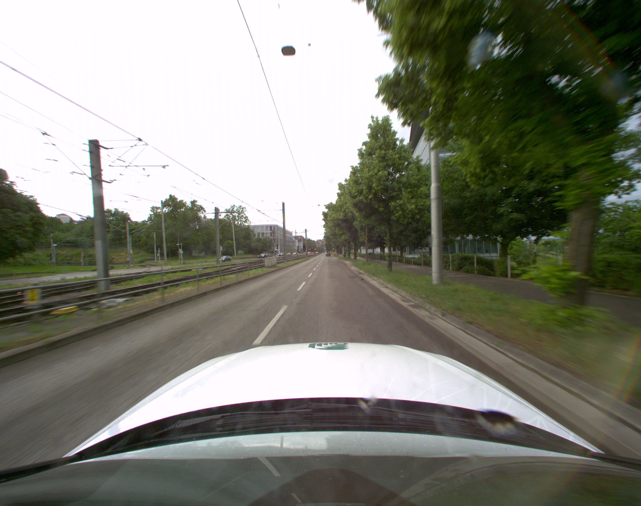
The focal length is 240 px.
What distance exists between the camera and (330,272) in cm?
1878

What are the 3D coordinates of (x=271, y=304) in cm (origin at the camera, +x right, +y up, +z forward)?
(-160, -156, 716)

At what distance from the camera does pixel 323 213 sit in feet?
106

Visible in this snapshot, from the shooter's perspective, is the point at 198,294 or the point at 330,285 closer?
the point at 198,294

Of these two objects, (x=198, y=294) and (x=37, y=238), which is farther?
(x=37, y=238)

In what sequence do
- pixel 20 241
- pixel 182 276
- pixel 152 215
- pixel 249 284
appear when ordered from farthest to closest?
pixel 152 215, pixel 20 241, pixel 182 276, pixel 249 284

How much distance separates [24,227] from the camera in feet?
97.0

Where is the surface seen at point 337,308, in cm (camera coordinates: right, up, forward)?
(35, -152, 644)

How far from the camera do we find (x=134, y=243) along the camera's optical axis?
70479mm

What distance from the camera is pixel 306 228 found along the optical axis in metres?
63.8

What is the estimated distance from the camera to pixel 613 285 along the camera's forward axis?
718cm

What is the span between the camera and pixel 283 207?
31006mm

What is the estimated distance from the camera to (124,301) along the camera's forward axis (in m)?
7.84

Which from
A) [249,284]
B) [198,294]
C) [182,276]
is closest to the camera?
[198,294]

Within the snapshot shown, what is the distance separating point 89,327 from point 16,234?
130 feet

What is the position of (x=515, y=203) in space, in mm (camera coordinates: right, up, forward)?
(8532, 2138, 10716)

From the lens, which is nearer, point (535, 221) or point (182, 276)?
point (535, 221)

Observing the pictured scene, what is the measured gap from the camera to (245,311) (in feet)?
21.2

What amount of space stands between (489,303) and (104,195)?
16860mm

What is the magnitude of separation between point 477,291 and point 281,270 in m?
16.9

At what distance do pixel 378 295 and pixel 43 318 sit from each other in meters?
9.08

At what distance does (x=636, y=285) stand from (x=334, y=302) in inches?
328

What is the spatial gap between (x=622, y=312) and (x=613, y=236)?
3286 cm
